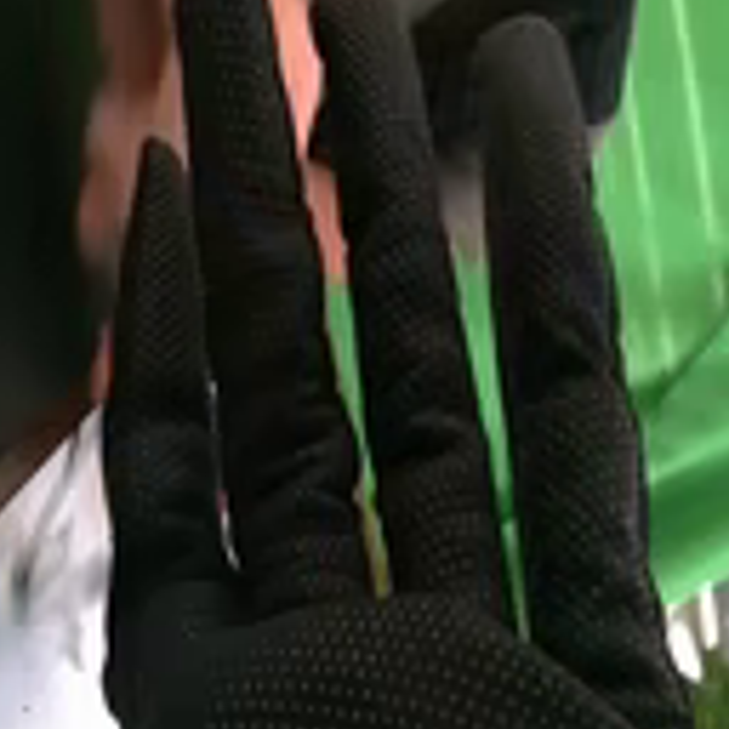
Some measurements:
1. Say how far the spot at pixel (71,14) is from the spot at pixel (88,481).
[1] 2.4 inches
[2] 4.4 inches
[2]
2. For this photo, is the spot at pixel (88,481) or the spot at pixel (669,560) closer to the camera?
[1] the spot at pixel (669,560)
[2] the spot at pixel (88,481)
[2]
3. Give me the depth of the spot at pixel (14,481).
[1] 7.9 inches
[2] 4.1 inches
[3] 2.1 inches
[1]
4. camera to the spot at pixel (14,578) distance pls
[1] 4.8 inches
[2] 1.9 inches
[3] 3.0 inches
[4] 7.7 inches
[4]
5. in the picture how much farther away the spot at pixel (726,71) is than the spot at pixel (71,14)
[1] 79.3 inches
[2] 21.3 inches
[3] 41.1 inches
[3]
